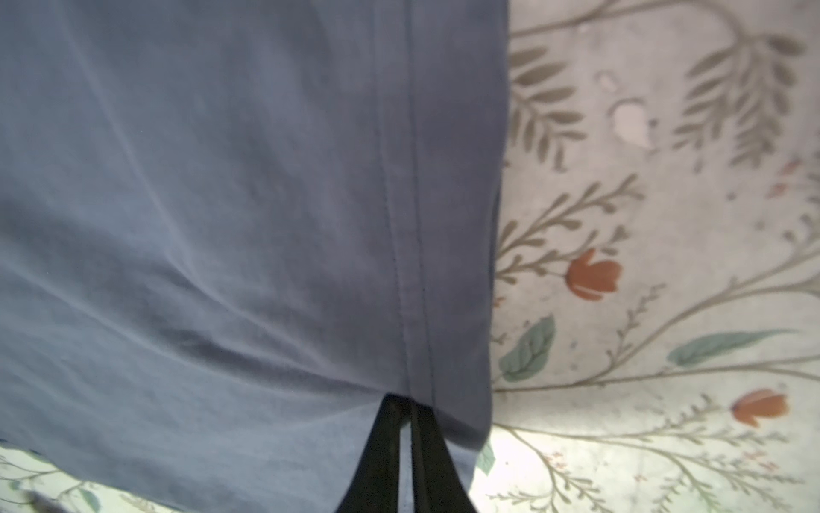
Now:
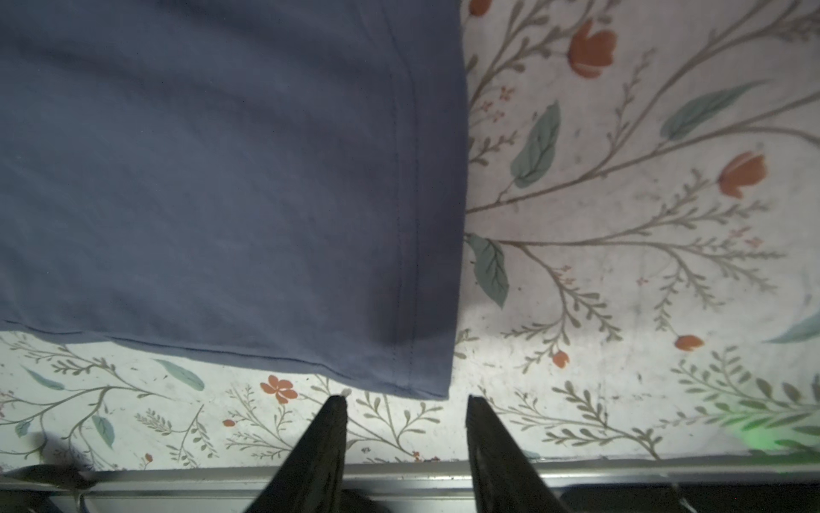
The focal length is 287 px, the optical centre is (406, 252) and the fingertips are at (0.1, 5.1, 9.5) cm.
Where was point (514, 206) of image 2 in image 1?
[502, 395]
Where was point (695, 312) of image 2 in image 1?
[697, 512]
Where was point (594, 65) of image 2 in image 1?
[595, 289]
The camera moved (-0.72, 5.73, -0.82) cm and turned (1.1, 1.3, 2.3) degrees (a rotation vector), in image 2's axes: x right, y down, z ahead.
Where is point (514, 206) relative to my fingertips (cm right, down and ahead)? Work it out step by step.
Match in image 1: (502, 395)
Lens distortion: small
Corrected for the turn = (502, 395) rotated by (-1.1, -1.3, -2.3) degrees = (501, 397)
Parallax in y = 397 - 206 = 191 px
Pixels from centre = 397 - 252 = 145 px
Depth = (focal length * move down - pixels from centre * move ahead) / parallax = (287 * 5.73 - 145 * (-0.82)) / 191 = (1644.51 - (-118.9)) / 191 = 1763.41 / 191 = 9.2 cm
Right of the camera = (x - centre x) * depth / focal length = (514 - 406) * 9.2 / 287 = 3.5 cm
Down from the camera = (y - centre y) * depth / focal length = (206 - 252) * 9.2 / 287 = -1.5 cm
Offset = (right, down, depth) - fingertips = (3.5, -1.5, 9.2) - (0.1, 5.1, 9.5) = (3.4, -6.6, -0.3) cm
Is that point where the fingertips would close? no
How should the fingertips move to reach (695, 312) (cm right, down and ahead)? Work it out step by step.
Match in image 1: (697, 512)
Lens distortion: small
Corrected for the turn = (697, 512) rotated by (-1.1, -1.3, -2.3) degrees = (699, 504)
Parallax in y = 504 - 312 = 192 px
Pixels from centre = 504 - 252 = 252 px
Depth = (focal length * move down - pixels from centre * move ahead) / parallax = (287 * 5.73 - 252 * (-0.82)) / 192 = (1644.51 - (-206.64)) / 192 = 1851.15 / 192 = 9.6 cm
Right of the camera = (x - centre x) * depth / focal length = (695 - 406) * 9.6 / 287 = 9.7 cm
Down from the camera = (y - centre y) * depth / focal length = (312 - 252) * 9.6 / 287 = 2.0 cm
Offset = (right, down, depth) - fingertips = (9.7, 2.0, 9.6) - (0.1, 5.1, 9.5) = (9.6, -3.1, 0.1) cm
Is that point where the fingertips would close? no
